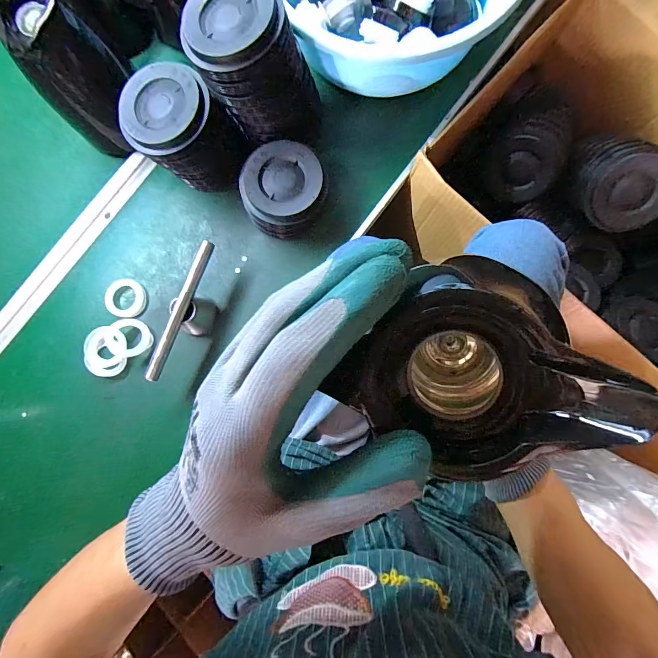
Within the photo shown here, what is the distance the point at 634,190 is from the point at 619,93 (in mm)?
249

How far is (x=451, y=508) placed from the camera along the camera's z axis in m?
0.424

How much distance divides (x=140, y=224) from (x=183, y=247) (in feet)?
0.276

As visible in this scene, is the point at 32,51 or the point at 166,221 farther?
the point at 166,221

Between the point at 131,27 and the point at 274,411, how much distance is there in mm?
714

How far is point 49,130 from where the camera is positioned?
892 millimetres

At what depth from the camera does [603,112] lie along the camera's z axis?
711 millimetres

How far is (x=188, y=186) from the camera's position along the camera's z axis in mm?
591

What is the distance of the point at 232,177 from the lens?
54.8cm

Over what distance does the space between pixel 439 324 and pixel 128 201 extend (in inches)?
23.77

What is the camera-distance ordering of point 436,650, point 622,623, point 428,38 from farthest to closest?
point 428,38 → point 622,623 → point 436,650

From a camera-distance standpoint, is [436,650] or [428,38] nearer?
[436,650]

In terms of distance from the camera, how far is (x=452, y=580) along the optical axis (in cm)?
32.8

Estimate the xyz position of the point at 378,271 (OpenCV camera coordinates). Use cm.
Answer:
(1.7, -2.0, 12.4)

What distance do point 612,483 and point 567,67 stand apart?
0.733 meters

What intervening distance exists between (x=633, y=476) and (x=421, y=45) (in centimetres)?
66.5

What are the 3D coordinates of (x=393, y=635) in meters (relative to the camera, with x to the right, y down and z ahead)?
(0.041, 0.194, 0.231)

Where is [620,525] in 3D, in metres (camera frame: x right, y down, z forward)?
(0.356, 0.240, 0.447)

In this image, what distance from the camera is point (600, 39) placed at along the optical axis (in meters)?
0.630

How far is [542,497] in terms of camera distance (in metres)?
0.308

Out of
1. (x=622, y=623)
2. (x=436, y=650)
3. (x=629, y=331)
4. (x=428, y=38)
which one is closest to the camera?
(x=436, y=650)

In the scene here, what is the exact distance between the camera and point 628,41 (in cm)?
61.1

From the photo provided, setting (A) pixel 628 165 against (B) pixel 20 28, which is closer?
(B) pixel 20 28
